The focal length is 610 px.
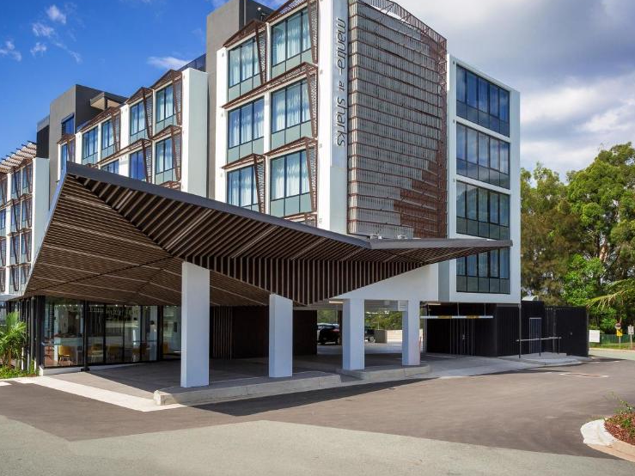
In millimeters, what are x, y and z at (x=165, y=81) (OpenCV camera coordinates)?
(-9588, -9870, 38487)

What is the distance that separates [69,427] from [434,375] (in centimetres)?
1657

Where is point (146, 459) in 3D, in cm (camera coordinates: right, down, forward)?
(-304, 393, 1067)

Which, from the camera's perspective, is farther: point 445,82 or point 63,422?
point 445,82

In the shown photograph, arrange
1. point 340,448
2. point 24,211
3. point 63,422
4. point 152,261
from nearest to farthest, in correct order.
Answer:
1. point 340,448
2. point 63,422
3. point 152,261
4. point 24,211

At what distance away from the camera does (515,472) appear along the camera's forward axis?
10.1m

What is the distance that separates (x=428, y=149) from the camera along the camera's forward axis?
3150 centimetres

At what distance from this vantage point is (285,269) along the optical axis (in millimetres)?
21608

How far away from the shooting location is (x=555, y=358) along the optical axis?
115 ft

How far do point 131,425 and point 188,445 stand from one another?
2.91 metres

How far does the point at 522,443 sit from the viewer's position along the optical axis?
12.4m

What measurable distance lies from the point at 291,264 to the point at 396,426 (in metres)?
8.85

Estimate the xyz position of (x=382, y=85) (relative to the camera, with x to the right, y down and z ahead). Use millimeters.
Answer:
(3066, -7191, 29186)

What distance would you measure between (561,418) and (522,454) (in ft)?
14.9

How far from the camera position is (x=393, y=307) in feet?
96.7

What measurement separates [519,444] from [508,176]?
2798 centimetres

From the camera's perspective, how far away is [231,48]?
1342 inches

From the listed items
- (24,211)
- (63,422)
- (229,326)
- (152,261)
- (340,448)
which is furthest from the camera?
(24,211)

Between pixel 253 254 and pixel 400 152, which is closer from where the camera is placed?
pixel 253 254

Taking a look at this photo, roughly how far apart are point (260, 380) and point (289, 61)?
16.4 metres

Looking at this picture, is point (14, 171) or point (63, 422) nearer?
point (63, 422)

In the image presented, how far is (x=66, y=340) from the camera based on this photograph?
28681mm

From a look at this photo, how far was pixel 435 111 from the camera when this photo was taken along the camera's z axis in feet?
105
